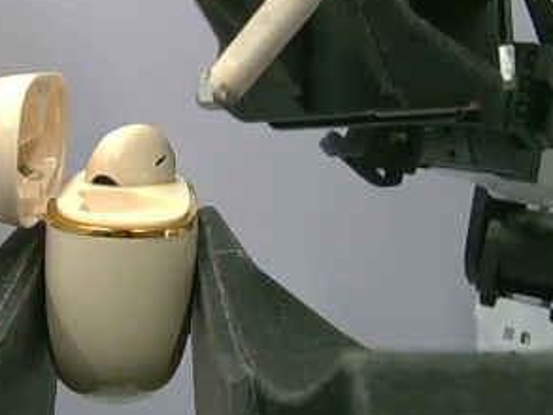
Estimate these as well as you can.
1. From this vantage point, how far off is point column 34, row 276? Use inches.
Point column 34, row 276 sits 4.0 inches from the camera.
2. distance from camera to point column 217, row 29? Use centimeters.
The camera sees point column 217, row 29 at a depth of 12.4 centimeters.
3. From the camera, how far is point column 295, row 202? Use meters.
Point column 295, row 202 has a depth from the camera of 0.779 meters.
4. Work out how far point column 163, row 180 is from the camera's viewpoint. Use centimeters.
From the lens, point column 163, row 180 is about 12.3 centimeters away.
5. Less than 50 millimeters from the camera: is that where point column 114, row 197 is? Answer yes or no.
no
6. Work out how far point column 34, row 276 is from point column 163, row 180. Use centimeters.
The Euclidean distance from point column 34, row 276 to point column 163, row 180 measures 3.0 centimeters.
